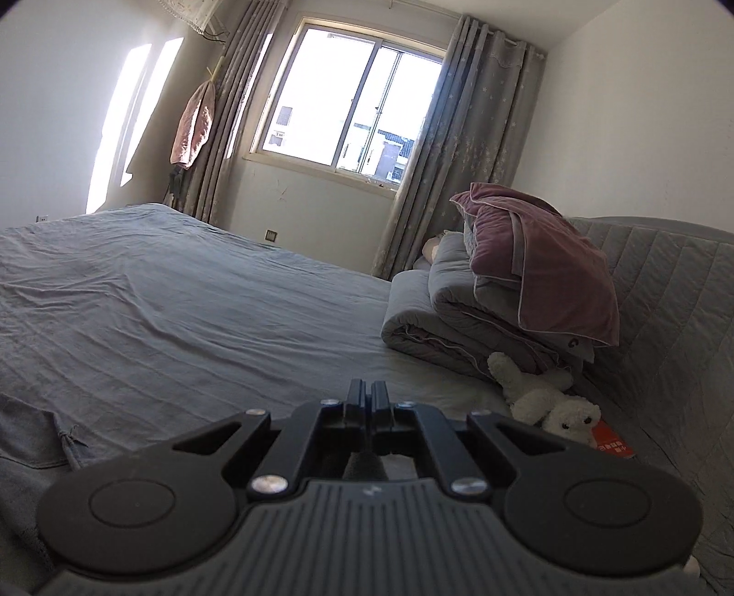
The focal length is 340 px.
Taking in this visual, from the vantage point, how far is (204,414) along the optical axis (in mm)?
425

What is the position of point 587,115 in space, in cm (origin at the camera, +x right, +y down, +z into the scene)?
(120.8, -105.3, 139.8)

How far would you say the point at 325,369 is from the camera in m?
0.67

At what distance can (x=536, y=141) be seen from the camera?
2054 millimetres

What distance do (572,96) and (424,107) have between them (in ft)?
3.96

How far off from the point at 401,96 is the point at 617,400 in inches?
102.20

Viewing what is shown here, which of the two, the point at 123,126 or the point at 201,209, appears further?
the point at 201,209

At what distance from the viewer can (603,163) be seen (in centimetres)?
122.7

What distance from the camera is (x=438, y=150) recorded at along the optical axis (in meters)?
2.27

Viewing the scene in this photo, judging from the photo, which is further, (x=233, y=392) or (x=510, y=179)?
(x=510, y=179)

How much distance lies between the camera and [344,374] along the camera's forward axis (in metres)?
0.68

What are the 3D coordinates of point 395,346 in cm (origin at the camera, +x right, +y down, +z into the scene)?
(6.4, 10.8, 87.4)

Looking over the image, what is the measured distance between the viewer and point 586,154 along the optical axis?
1.40 m

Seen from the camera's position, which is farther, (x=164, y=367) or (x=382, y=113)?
(x=382, y=113)

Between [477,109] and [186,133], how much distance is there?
2.17 m

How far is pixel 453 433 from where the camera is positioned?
78mm

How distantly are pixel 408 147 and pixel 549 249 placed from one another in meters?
2.17
